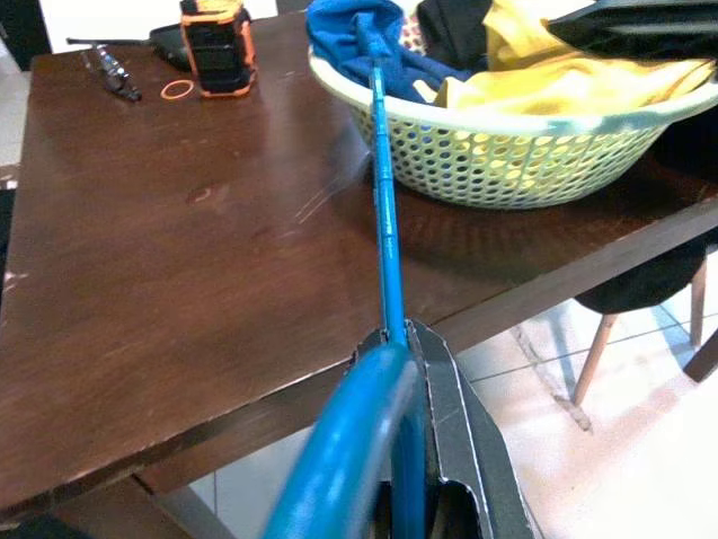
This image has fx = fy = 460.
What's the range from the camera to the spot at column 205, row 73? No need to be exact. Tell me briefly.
It's roughly 460mm from the lens.
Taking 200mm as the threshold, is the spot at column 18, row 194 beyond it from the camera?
Yes.
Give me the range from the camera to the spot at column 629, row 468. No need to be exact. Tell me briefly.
The spot at column 629, row 468 sits about 796mm away.
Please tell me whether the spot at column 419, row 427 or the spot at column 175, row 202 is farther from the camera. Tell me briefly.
The spot at column 175, row 202 is farther.
